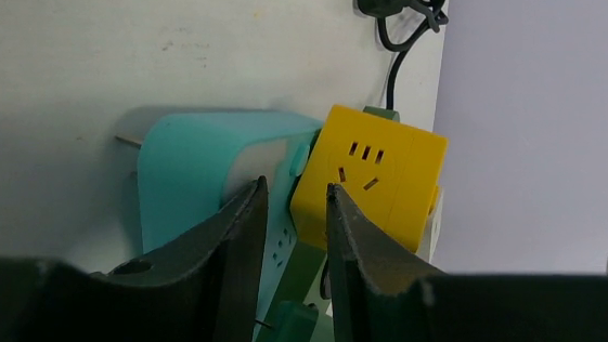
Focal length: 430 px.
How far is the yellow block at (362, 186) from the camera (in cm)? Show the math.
Physical size ≈ 5.7 cm
Endpoints: (306, 168), (431, 208)
Size in the image = √((431 - 306)² + (208 - 168)²) = 131 px
Depth = focal length × physical size / size in the image = 430 × 5.7 / 131 = 18.7 cm
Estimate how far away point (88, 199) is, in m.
0.144
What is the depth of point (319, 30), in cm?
27.6
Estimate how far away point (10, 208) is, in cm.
12.1
